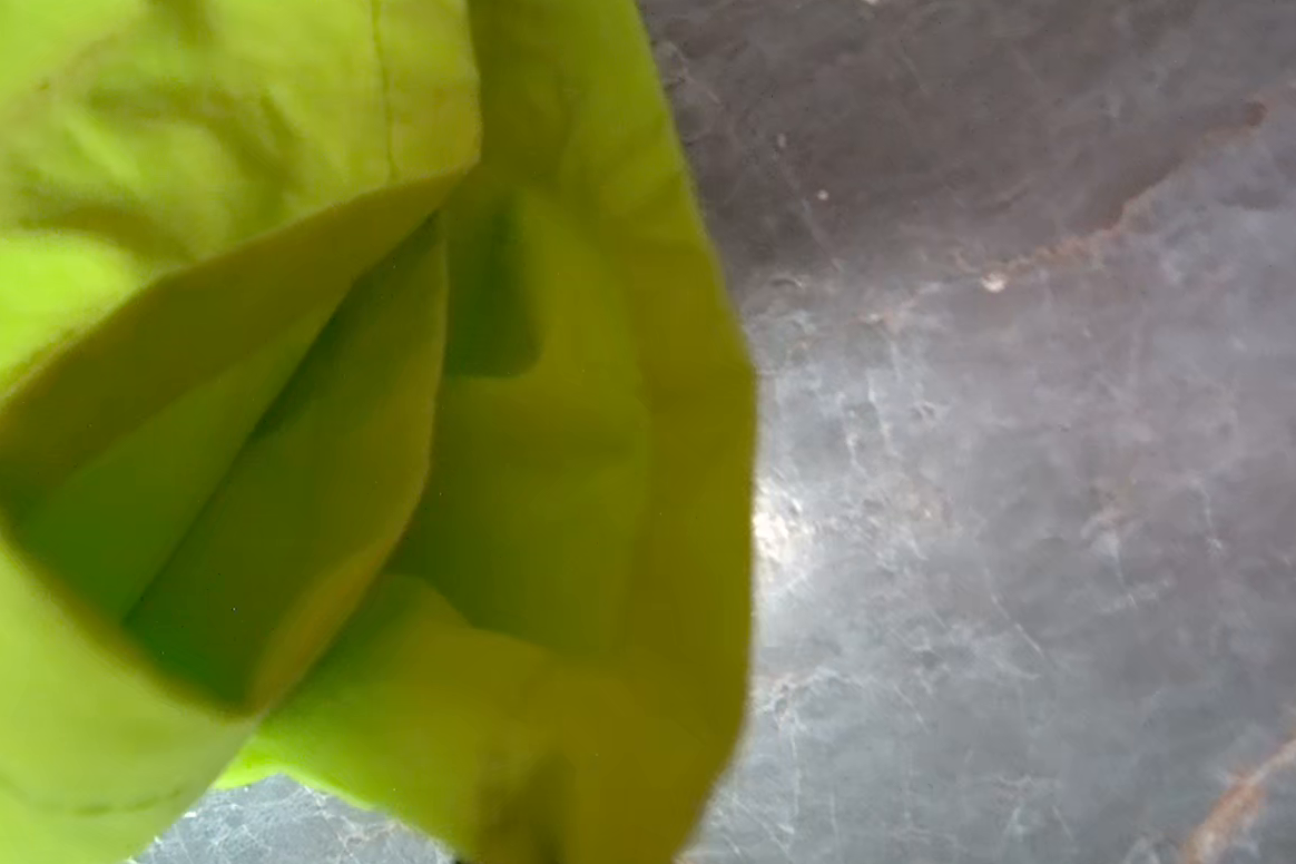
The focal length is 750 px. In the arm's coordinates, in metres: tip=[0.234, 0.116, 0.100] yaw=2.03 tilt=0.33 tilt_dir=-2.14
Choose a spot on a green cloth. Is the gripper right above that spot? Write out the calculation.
Green cloth: at (18, 243)
Spot straight below the gripper: (609, 483)
Error right in the image ≈ -0.126 m
Error up in the image ≈ 0.056 m
Image right, in the arm's axes = (cos(yaw), sin(yaw)) = (cos(2.03), sin(2.03)) = (-0.443, 0.896)
Image up, in the arm's axes = (-sin(yaw), cos(yaw)) = (-0.896, -0.443)
Move = error right × image right + error up × image up = -0.126 × (-0.443, 0.896) + 0.056 × (-0.896, -0.443) = (0.006, -0.138) m
Goal = tip + move = (0.234, 0.116) + (0.006, -0.138) = (0.240, -0.022) m
Distance to move = √(0.006² + (-0.138)²) = 0.138 m
Lined up (within 0.02 m)? 0.138 ≥ 0.02, so no
